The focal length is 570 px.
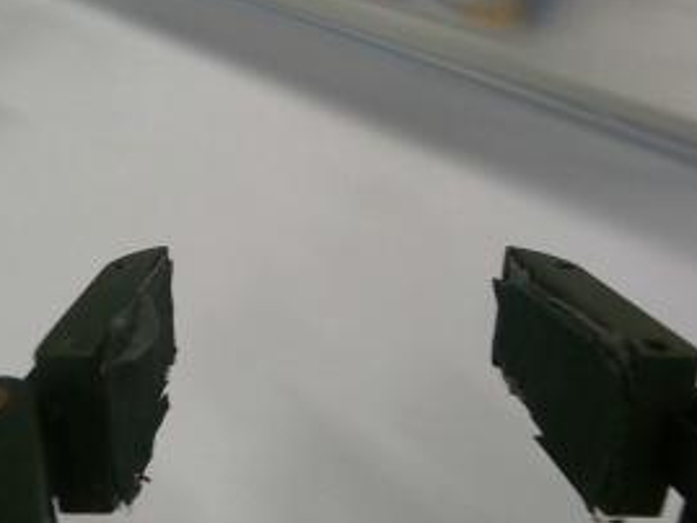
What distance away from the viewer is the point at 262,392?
6.86 inches

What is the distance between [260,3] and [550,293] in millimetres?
265

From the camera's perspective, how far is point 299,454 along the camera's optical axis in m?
0.16

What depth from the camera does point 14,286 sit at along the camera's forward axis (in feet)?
0.66

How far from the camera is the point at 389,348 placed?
0.18m

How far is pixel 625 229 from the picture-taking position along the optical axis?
0.20 meters

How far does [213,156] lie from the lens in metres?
0.24

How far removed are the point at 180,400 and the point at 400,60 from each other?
7.05 inches

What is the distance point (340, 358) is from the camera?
0.18 metres

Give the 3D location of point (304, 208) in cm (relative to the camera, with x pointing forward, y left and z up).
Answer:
(21.5, 1.7, 2.0)

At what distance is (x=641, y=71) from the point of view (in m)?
0.23

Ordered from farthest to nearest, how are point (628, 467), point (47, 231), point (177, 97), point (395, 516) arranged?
point (177, 97)
point (47, 231)
point (395, 516)
point (628, 467)

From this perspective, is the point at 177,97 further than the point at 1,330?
Yes

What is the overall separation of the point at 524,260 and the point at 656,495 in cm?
3.8

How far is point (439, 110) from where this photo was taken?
24.1 cm

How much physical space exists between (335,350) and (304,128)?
105 mm

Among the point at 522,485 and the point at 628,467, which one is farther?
the point at 522,485

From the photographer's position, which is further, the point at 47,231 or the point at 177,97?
the point at 177,97

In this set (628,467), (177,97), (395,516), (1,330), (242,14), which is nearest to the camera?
(628,467)

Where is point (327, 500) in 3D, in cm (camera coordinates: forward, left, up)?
(15.6, 0.6, -6.6)

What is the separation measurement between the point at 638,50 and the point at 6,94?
0.965ft

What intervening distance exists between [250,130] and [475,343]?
0.434 feet

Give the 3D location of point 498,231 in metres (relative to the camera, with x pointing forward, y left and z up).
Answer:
(0.204, -0.052, 0.010)
